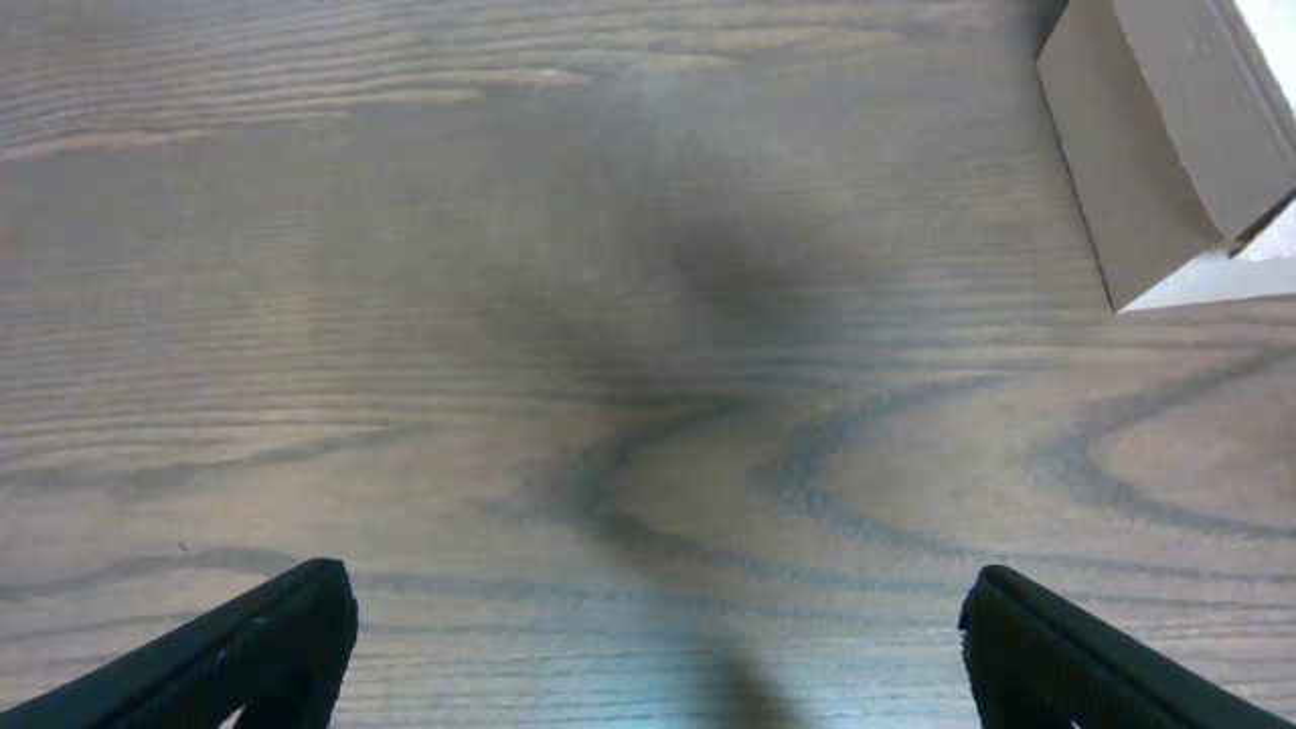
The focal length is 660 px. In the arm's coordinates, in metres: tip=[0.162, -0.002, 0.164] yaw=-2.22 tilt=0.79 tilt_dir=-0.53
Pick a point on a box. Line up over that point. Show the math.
Box: pixel (1165, 142)
Going straight down, the gripper lands at: (700, 593)
Gap right in the picture ≈ 0.171 m
Gap up in the picture ≈ 0.152 m
Picture right, in the arm's axes = (cos(yaw), sin(yaw)) = (cos(-2.22), sin(-2.22)) = (-0.605, -0.797)
Picture up, in the arm's axes = (-sin(yaw), cos(yaw)) = (0.797, -0.605)
Move = gap right × picture right + gap up × picture up = 0.171 × (-0.605, -0.797) + 0.152 × (0.797, -0.605) = (0.018, -0.228) m
Goal = tip + move = (0.162, -0.002) + (0.018, -0.228) = (0.180, -0.230) m
Length of the move = √(0.018² + (-0.228)²) = 0.229 m
Lined up before the move (within 0.02 m)? 0.229 ≥ 0.02, so no
